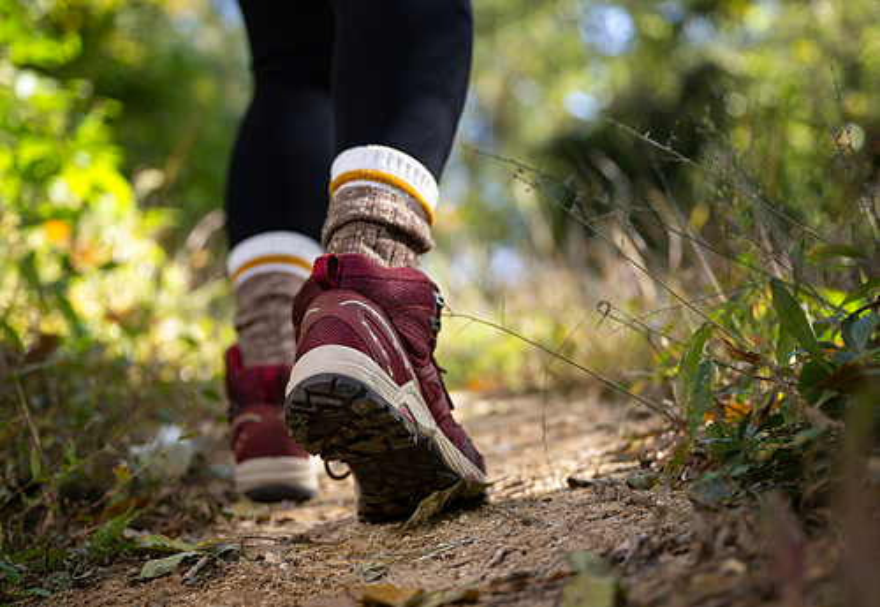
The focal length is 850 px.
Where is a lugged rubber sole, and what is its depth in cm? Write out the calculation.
Position in the image: (366, 444)
Edge pixels: (296, 384), (428, 495)
Apparent size = √((428 - 296)² + (495 - 384)²) = 172 px
Real size ≈ 13.2 cm
Depth = focal length × real size / apparent size = 850 × 13.2 / 172 = 65.2 cm
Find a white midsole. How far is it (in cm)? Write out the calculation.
Position in the image: (388, 391)
Edge pixels: (308, 351), (484, 475)
Apparent size = √((484 - 308)² + (475 - 351)²) = 215 px
Real size ≈ 16.3 cm
Depth = focal length × real size / apparent size = 850 × 16.3 / 215 = 64.4 cm
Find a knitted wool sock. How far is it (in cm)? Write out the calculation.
Position in the image: (268, 292)
Edge pixels: (259, 365), (277, 233)
Apparent size = √((277 - 259)² + (365 - 233)²) = 133 px
Real size ≈ 14.8 cm
Depth = focal length × real size / apparent size = 850 × 14.8 / 133 = 94.6 cm
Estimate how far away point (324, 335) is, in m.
0.651
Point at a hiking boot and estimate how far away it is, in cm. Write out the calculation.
Position in the image: (377, 384)
Edge pixels: (338, 257), (412, 511)
Apparent size = √((412 - 338)² + (511 - 257)²) = 265 px
Real size ≈ 21.1 cm
Depth = focal length × real size / apparent size = 850 × 21.1 / 265 = 67.7 cm
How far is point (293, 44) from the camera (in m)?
0.975
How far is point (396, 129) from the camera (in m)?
0.733
